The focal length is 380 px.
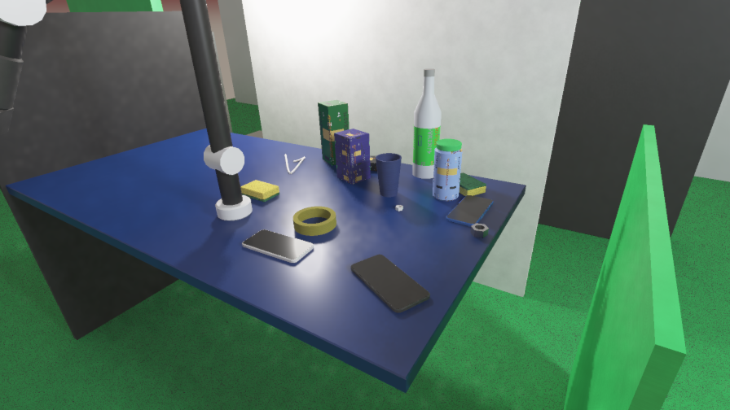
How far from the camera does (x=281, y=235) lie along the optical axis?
843 millimetres

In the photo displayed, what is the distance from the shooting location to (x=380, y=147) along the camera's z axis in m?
1.691

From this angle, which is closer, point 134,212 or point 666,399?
point 134,212

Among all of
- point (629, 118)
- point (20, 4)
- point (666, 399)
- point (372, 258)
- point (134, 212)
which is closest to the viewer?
point (20, 4)

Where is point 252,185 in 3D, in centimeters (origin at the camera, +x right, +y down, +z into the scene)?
(-30.9, -5.5, 106.1)

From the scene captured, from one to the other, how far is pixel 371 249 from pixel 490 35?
0.911 meters

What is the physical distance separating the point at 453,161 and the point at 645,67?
1.289 meters

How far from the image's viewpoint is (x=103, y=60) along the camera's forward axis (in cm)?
133.8

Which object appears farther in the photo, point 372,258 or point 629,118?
point 629,118

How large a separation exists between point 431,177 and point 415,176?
0.160 feet

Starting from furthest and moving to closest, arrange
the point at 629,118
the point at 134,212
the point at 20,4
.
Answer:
1. the point at 629,118
2. the point at 134,212
3. the point at 20,4

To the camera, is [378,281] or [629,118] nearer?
[378,281]

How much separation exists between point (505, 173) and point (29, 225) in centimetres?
164.6

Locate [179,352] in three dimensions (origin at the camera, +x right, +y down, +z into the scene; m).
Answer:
(-0.672, 0.536, 1.392)

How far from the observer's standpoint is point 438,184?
971 millimetres

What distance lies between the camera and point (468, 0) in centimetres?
127.2

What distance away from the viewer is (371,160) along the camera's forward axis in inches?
47.35

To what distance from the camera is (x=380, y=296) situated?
2.147ft

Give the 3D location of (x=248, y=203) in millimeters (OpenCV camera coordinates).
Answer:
(-285, -3, 943)

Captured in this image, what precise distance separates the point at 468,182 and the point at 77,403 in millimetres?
1387

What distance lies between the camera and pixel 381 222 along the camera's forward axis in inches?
35.38

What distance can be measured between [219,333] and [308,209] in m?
0.845

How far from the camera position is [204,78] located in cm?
79.7
